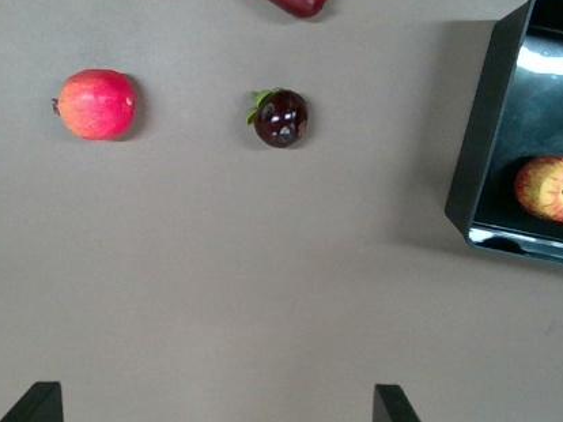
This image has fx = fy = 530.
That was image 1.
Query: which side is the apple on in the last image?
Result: right
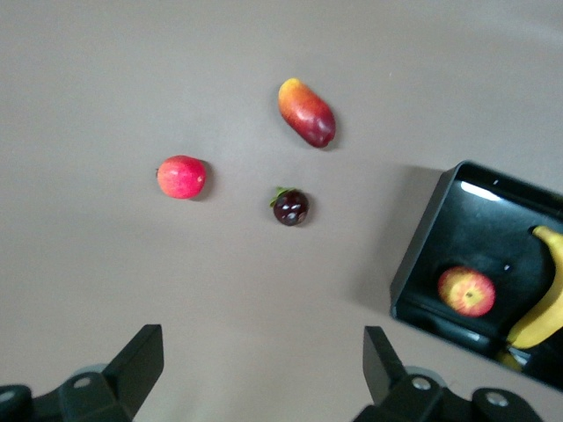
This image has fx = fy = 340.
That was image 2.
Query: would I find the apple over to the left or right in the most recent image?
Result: right
